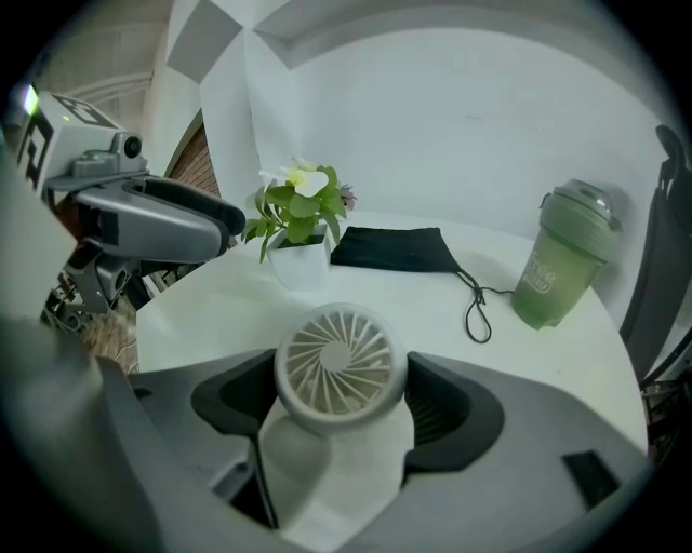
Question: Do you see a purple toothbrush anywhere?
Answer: No

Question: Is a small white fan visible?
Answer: Yes

